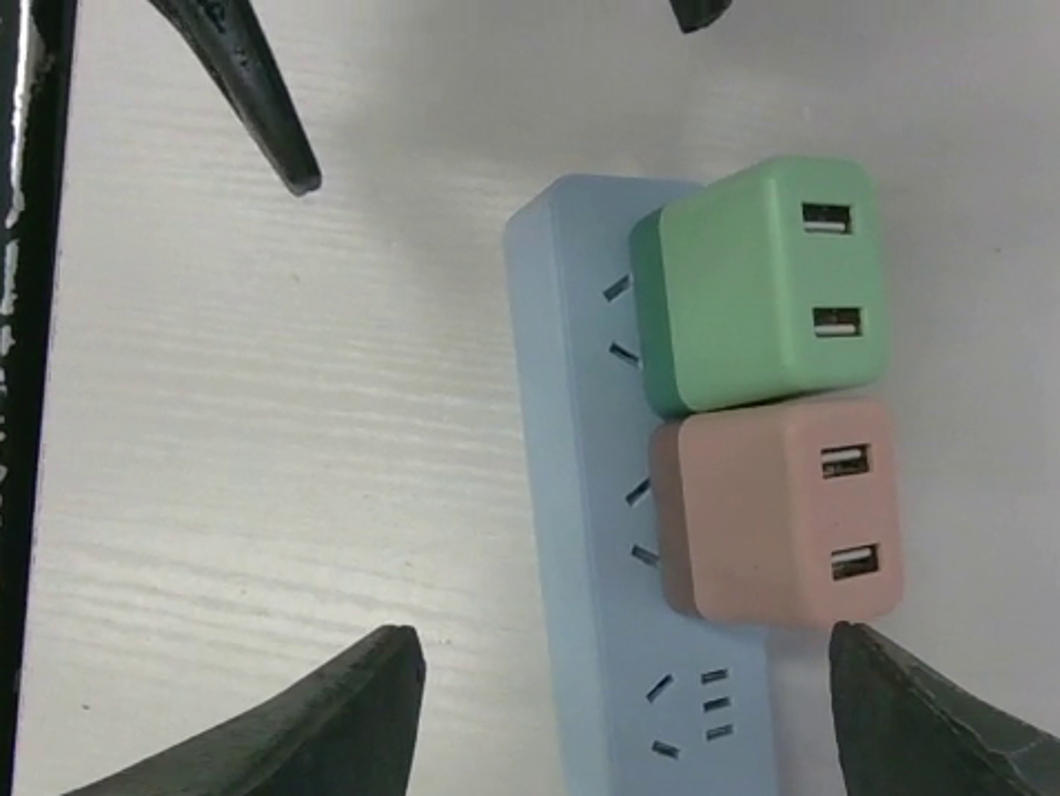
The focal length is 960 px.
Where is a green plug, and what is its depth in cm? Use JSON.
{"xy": [757, 273], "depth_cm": 16.5}
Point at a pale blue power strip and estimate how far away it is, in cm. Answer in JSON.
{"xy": [659, 675], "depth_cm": 20.0}
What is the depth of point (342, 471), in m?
0.236
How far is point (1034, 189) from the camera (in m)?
0.230
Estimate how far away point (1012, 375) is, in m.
0.234
